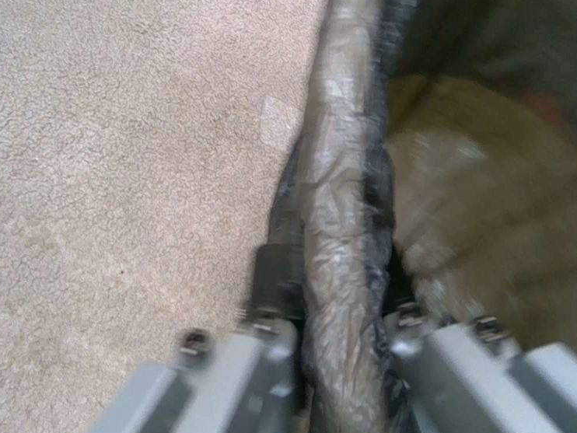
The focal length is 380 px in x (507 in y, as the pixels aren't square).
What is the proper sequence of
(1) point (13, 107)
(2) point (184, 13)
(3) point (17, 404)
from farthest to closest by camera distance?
(2) point (184, 13) → (1) point (13, 107) → (3) point (17, 404)

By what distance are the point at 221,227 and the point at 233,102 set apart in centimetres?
10.2

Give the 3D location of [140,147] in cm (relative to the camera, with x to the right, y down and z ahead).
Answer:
(-13.1, -4.6, 33.5)

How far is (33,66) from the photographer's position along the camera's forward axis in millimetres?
328

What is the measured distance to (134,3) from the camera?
379 millimetres

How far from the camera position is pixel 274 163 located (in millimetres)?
372

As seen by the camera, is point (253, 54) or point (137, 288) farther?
point (253, 54)

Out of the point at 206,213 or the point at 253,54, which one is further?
the point at 253,54

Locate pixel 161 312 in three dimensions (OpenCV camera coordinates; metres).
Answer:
(-0.099, 0.056, 0.297)

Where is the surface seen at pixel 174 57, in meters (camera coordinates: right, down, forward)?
(-0.113, -0.118, 0.373)

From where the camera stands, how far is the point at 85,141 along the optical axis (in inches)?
12.64

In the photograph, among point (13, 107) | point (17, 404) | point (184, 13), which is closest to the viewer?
point (17, 404)

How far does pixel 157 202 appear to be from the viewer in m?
0.323

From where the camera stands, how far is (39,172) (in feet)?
0.991

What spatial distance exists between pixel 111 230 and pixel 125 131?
71 mm

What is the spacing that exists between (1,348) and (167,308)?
0.362 feet

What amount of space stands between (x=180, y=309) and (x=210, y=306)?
24 millimetres

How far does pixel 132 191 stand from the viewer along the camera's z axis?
320mm

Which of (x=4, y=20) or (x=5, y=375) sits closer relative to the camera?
(x=5, y=375)

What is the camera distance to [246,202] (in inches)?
13.76

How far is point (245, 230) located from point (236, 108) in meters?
0.097

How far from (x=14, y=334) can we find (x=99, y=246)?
70mm

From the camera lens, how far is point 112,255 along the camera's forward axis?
30.0 cm
